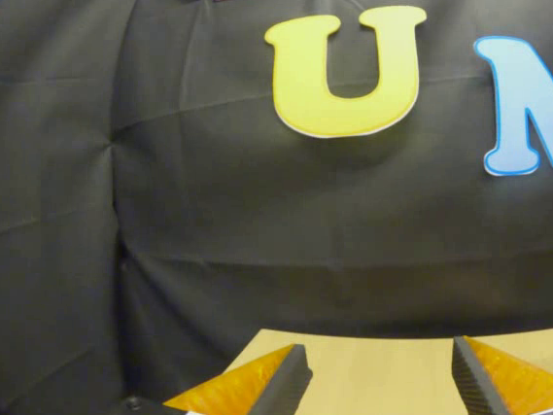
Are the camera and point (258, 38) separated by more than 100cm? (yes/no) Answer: no
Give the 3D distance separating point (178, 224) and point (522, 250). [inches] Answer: 31.3
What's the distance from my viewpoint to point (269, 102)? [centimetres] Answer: 63.7
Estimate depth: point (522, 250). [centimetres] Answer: 48.0
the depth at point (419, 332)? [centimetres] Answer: 58.4
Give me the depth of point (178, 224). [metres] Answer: 0.761
